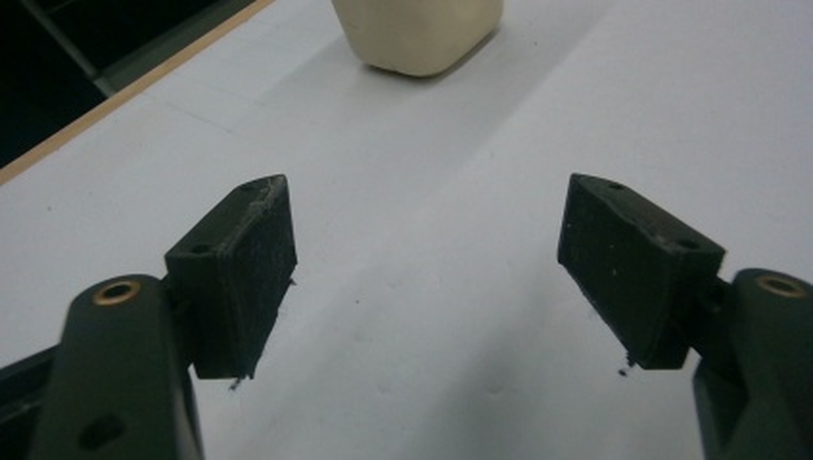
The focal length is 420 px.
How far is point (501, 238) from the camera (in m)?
0.162
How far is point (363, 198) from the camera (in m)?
0.197
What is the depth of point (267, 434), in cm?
13.7
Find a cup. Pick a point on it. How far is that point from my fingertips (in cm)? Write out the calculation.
Where the fingertips would meet: pixel (425, 212), depth ≈ 10.8 cm
Cup: pixel (417, 33), depth ≈ 22.0 cm
Forward = object depth − fingertip depth = 22.0 − 10.8 = 11.2 cm
Right of the fingertips ≈ 0.0 cm
Down from the fingertips ≈ -10.0 cm
Straight-line distance = √(forward² + right² + down²) = √(11.2² + 0.0² + (-10.0)²) = 15.0 cm
